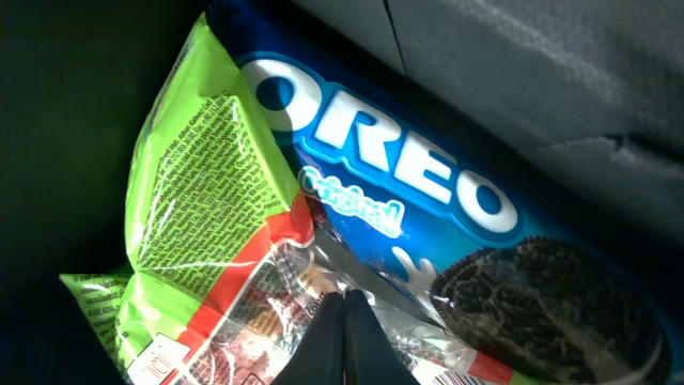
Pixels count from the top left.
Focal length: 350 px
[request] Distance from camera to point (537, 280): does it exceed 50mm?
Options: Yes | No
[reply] Yes
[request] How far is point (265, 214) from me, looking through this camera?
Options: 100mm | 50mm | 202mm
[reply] 100mm
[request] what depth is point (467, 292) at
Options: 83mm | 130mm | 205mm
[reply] 83mm
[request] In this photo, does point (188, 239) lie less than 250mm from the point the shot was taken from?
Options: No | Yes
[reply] Yes
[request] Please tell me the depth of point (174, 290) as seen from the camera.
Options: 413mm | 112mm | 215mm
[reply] 112mm
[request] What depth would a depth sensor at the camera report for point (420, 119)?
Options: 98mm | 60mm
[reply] 98mm
